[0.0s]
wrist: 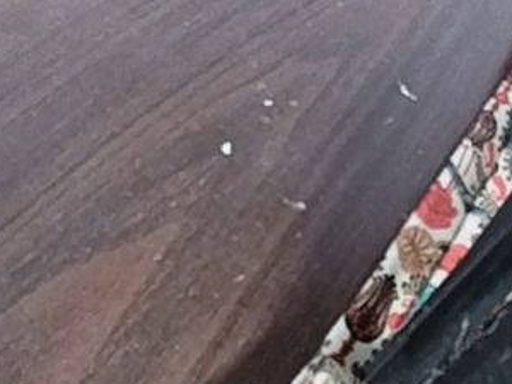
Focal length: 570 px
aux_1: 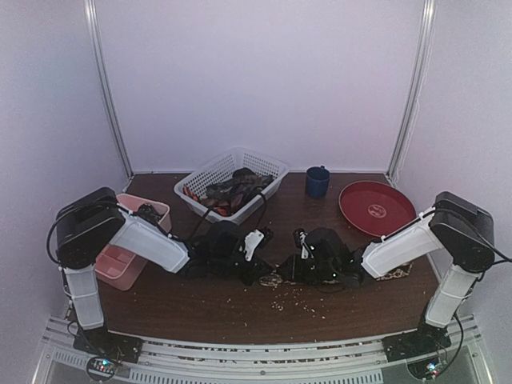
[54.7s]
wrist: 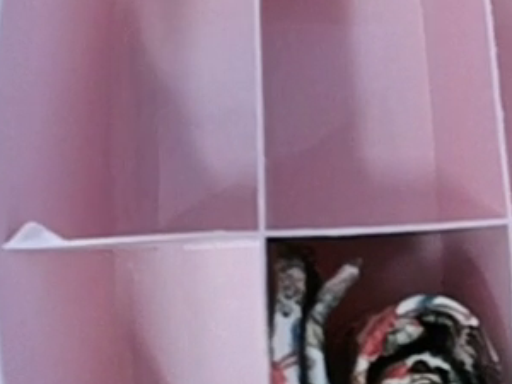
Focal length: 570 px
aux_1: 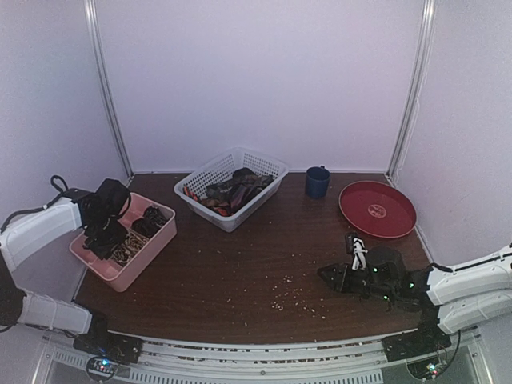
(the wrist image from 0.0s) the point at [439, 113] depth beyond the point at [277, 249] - 37 millimetres
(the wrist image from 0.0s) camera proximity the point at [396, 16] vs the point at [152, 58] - The point at [152, 58]
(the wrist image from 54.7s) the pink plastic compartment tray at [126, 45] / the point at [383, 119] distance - 96 millimetres
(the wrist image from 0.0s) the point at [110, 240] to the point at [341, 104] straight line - 82 millimetres
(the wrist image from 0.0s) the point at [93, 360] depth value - 124 millimetres
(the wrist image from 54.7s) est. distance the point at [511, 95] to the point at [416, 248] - 68 millimetres
